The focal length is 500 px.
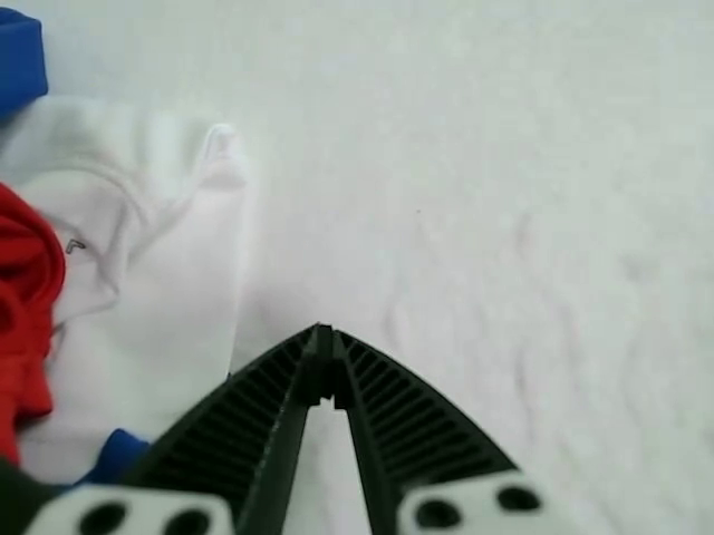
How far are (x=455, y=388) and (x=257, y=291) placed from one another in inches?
2.61

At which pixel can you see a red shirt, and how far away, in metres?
[28,290], 0.127 metres

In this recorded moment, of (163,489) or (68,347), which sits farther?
(68,347)

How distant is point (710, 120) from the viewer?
0.539ft

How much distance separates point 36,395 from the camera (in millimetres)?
117

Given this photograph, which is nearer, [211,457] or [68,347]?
[211,457]

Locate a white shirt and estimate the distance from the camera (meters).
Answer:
(169,280), 0.150 meters

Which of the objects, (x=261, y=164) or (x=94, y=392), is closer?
(x=94, y=392)

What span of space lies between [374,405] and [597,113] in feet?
0.424

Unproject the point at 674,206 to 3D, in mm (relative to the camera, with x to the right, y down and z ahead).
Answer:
(99, -19, 157)

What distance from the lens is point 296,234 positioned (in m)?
0.160

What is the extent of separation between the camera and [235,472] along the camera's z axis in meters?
0.081

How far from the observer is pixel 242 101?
17.4cm

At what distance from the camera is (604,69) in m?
0.171

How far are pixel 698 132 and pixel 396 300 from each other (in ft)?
0.370

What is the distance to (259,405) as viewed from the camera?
9.8 centimetres

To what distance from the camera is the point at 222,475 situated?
0.079 metres

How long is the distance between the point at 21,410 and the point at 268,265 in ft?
0.239

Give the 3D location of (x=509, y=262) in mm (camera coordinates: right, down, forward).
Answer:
(47, -2, 155)
